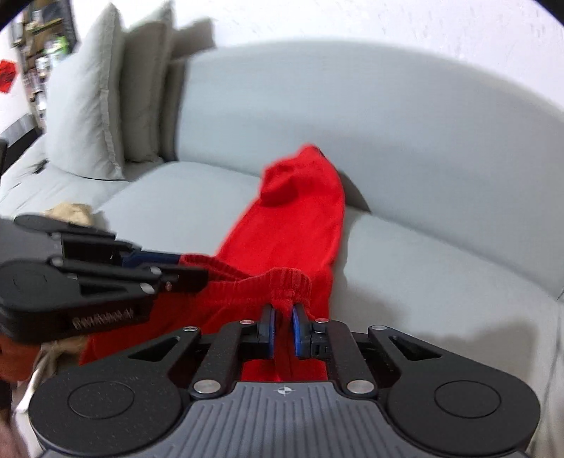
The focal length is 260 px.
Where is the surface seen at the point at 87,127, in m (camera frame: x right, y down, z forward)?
(-0.471, -0.277, 0.441)

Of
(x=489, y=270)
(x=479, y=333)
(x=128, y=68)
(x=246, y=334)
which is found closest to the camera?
(x=246, y=334)

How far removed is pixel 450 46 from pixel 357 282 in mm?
413

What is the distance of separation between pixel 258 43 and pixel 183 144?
0.30 metres

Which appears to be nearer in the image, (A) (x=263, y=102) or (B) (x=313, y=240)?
(B) (x=313, y=240)

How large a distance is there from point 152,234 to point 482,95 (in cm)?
51.2

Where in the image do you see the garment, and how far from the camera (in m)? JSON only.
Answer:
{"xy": [293, 218], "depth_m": 0.348}

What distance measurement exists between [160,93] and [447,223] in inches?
26.63

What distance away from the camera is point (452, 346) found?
8.53 inches

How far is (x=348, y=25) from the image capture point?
1.154 ft

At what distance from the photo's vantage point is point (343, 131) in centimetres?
36.5

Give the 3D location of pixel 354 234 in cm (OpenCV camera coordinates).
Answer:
(8.5, -1.4, 33.7)

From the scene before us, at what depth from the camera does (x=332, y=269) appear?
11.77 inches

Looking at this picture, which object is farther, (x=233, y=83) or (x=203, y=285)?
(x=233, y=83)

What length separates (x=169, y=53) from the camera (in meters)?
0.49

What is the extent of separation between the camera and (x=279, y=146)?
0.43 metres

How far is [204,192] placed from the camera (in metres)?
0.43

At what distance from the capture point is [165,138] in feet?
1.93

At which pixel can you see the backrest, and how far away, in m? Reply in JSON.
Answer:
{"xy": [353, 106], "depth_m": 0.343}
